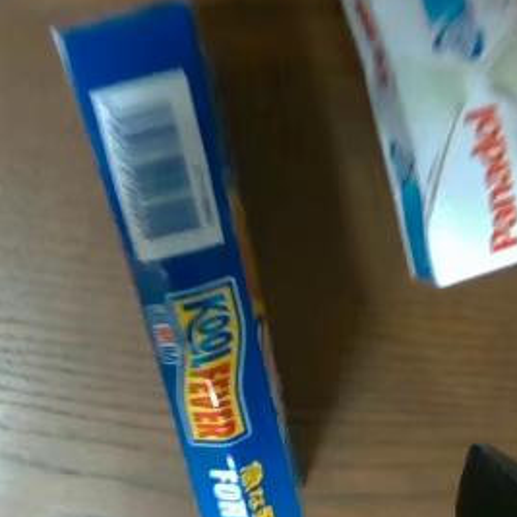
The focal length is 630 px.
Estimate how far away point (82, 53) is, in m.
0.121
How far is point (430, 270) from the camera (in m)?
0.209
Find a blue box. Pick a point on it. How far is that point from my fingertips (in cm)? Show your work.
Where the fingertips would meet: pixel (207, 493), depth ~ 9.5 cm
Blue box: pixel (130, 55), depth ~ 12.1 cm
Forward = object depth - fingertip depth = 12.1 - 9.5 = 2.6 cm
Right of the fingertips ~ -1.5 cm
Down from the fingertips ~ -7.5 cm
Distance = sqrt(forward**2 + right**2 + down**2) = sqrt(2.6**2 + (-1.5)**2 + (-7.5)**2) = 8.1 cm
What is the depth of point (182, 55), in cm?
12.1
